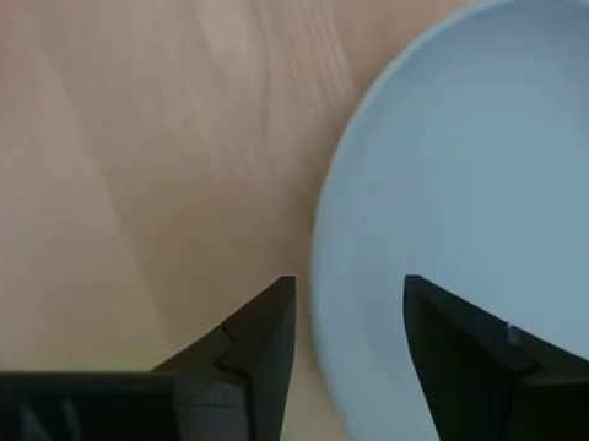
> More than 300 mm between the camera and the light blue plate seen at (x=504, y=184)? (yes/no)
No
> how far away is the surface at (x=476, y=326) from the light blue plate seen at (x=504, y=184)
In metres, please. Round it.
0.09
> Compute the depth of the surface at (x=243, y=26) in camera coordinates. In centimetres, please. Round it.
12
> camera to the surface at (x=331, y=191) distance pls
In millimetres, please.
122
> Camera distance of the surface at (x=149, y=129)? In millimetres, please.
116
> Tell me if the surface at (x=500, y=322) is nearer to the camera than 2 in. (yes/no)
No
